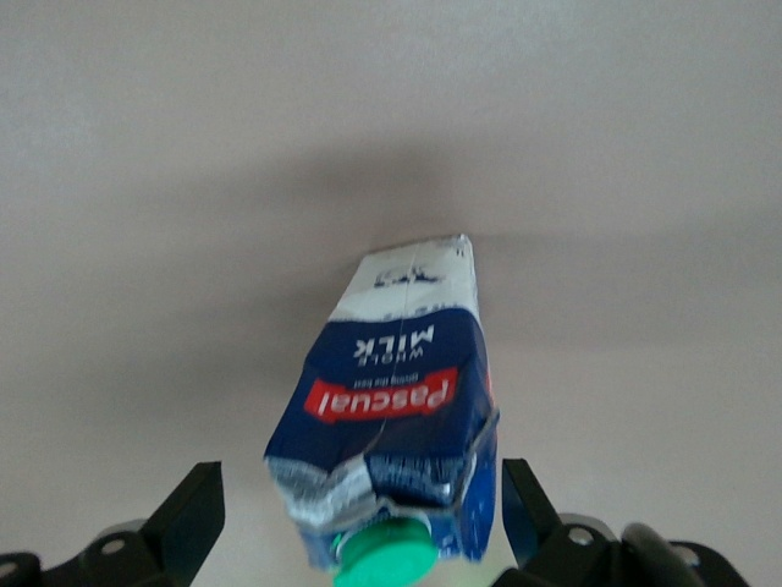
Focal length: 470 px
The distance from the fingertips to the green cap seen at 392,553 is 1 inch.
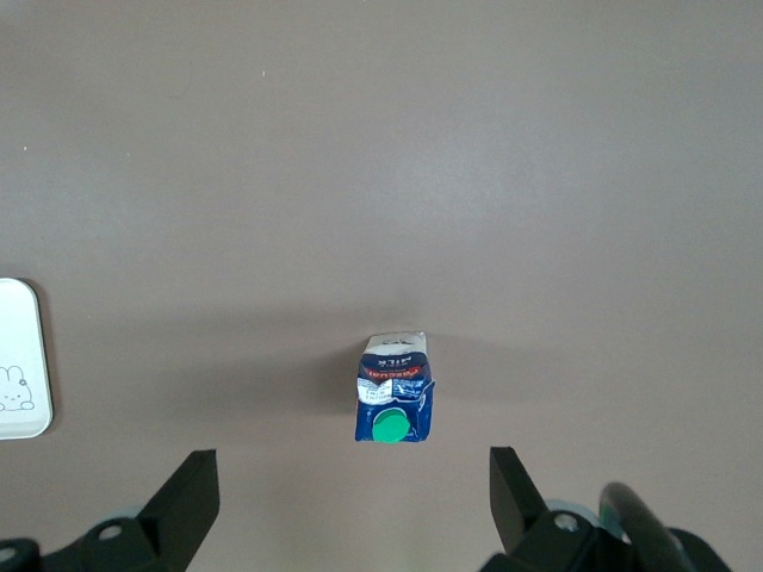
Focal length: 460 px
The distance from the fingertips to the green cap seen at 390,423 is 10 inches.
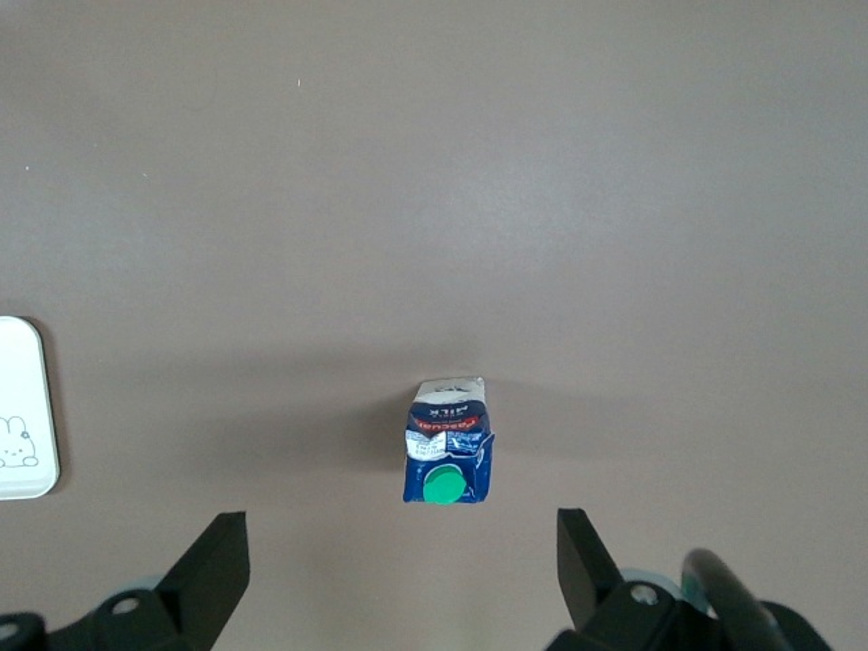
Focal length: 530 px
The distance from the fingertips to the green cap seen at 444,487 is 10 inches.
